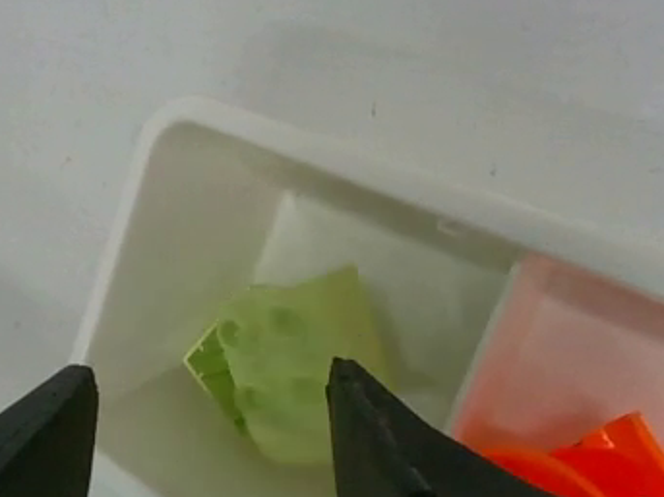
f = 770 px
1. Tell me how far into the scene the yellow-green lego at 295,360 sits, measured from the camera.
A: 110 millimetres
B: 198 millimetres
B
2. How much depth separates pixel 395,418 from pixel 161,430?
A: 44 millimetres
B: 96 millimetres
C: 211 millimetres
B
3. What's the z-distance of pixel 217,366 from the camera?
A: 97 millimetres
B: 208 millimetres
B
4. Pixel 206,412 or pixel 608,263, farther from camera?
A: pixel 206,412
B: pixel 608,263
A
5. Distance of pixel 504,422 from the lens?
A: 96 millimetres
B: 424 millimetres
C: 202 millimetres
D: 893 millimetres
C
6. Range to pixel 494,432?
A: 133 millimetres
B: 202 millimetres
B
